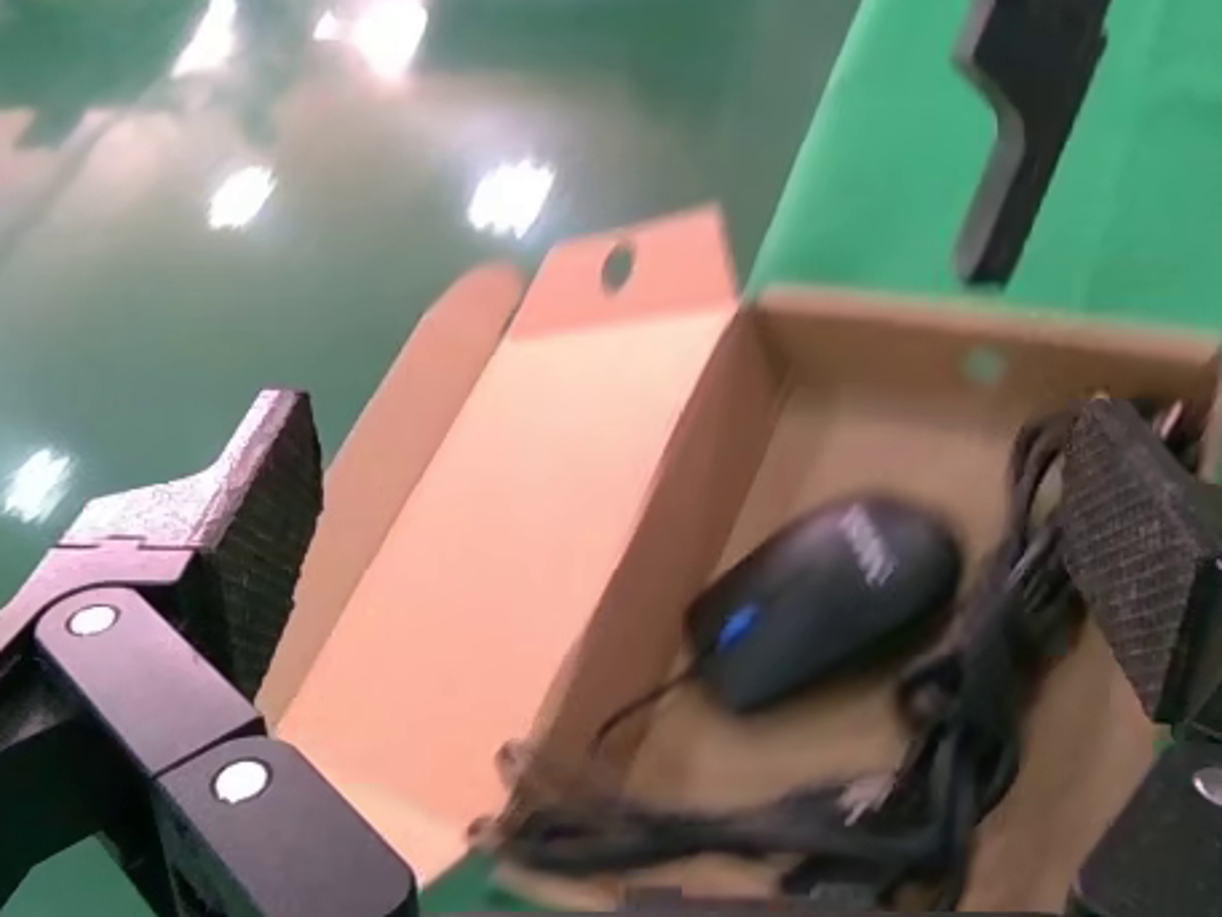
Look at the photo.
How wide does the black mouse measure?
5.8 cm

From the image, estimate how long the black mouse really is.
11.0 cm

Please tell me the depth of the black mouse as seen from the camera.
41.0 cm

